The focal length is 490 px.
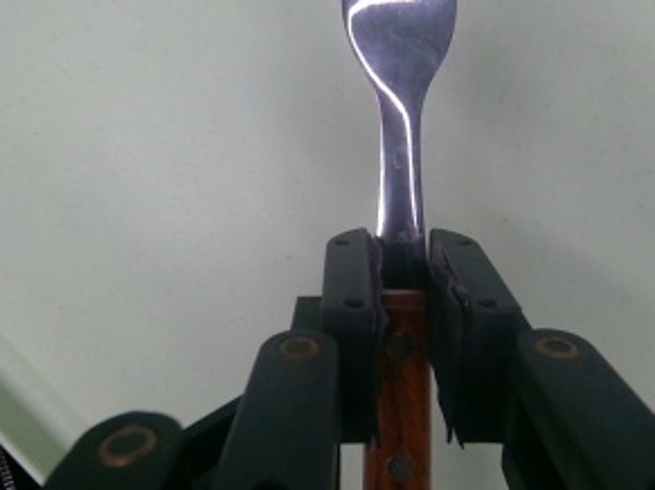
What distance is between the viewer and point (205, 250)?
161 millimetres

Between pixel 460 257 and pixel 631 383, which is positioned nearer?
pixel 460 257

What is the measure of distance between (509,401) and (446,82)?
10.3 centimetres

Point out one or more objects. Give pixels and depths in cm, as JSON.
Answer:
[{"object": "wooden-handled steel fork", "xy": [399, 106], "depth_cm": 8.8}]

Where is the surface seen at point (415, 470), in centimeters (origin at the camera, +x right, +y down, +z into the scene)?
(1.6, 4.1, 8.8)

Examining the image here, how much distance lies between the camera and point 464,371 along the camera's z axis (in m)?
0.075

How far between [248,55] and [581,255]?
12.0cm

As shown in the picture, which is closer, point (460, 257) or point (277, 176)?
point (460, 257)

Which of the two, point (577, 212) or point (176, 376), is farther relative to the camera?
point (176, 376)

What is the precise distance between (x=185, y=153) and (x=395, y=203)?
9.5 centimetres

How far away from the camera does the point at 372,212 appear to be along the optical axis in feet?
0.493

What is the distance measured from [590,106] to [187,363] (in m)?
0.148

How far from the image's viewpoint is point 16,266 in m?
0.176

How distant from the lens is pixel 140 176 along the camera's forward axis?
16.6 centimetres

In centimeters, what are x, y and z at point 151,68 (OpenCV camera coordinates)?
(-5.8, -5.9, 16.4)

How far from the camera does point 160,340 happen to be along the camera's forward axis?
0.165 metres

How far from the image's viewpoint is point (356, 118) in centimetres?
15.1

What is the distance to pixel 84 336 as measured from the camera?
6.72 inches
